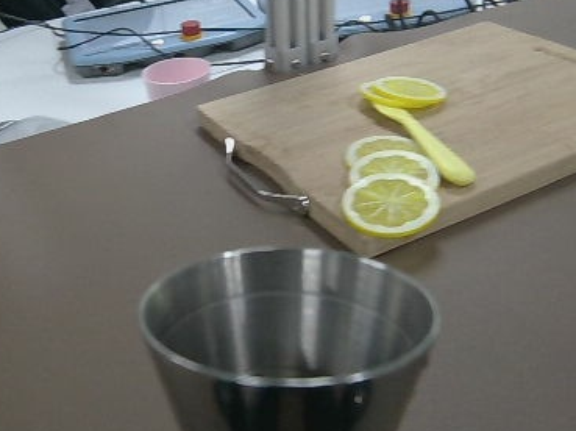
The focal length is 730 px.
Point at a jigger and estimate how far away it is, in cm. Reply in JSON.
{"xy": [291, 352], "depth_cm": 14.5}
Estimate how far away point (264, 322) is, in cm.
14.5
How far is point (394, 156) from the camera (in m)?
0.491
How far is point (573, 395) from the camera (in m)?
0.337
